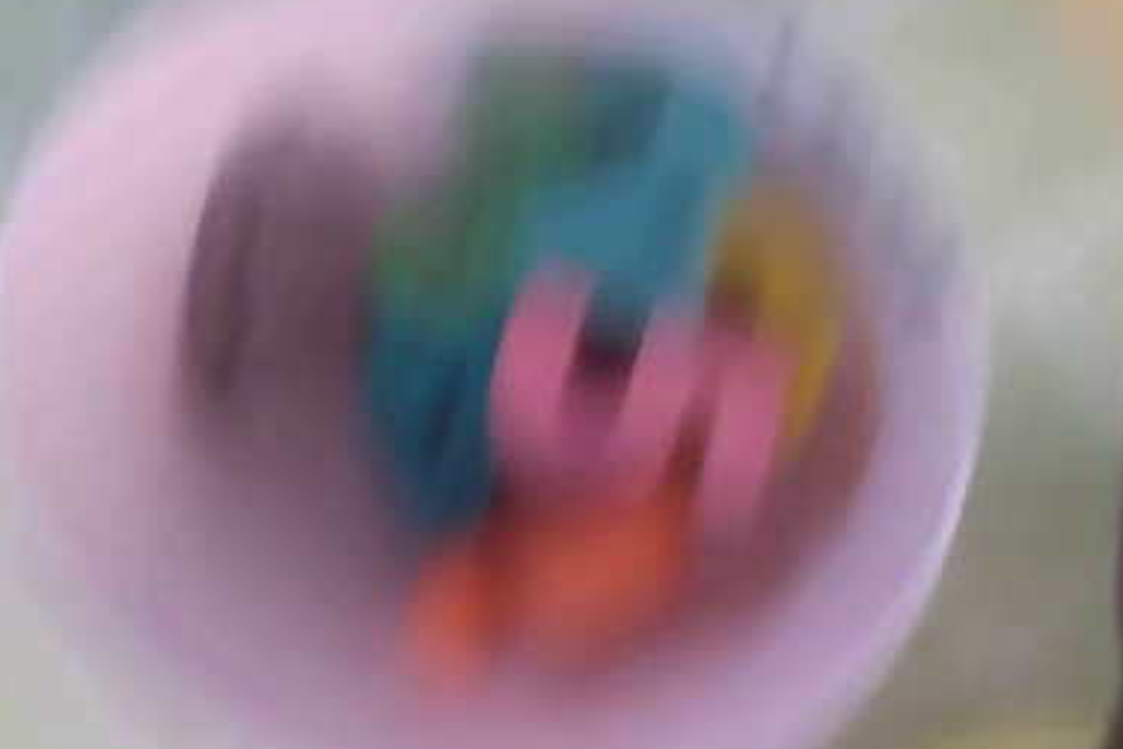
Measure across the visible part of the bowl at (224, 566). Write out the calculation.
Actual size: about 12.4 cm
Edges: (7, 219), (959, 500)
Size in the image = sqrt((959 - 7)^2 + (500 - 219)^2) = 993 px
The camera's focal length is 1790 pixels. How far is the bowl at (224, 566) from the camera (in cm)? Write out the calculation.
Distance = focal length * actual size / size in the image = 1790 * 12.4 / 993 = 22.4 cm
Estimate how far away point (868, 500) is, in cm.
24.6
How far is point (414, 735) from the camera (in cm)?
23.8
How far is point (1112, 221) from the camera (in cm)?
26.9
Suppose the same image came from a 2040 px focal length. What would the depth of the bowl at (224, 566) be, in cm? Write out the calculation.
Distance = focal length * actual size / size in the image = 2040 * 12.4 / 993 = 25.5 cm
